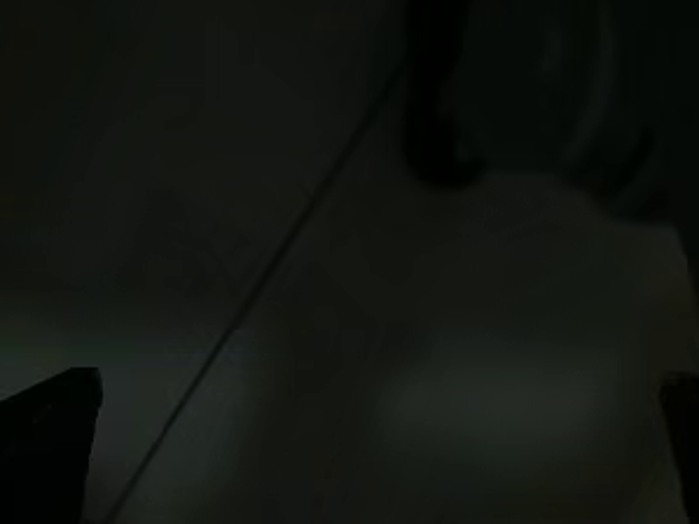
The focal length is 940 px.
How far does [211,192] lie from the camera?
0.574 meters

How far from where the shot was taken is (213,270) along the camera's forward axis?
0.589 metres

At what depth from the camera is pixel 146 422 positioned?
61.5 cm

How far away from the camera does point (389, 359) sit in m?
0.617

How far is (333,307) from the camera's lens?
0.602 m

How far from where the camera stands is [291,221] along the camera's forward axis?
58.3 centimetres

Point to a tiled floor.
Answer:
(270, 506)

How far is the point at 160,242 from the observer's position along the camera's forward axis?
1.903ft

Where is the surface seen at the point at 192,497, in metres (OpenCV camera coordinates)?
(-0.109, 0.163, 0.639)

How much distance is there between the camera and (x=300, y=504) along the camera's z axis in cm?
64.8
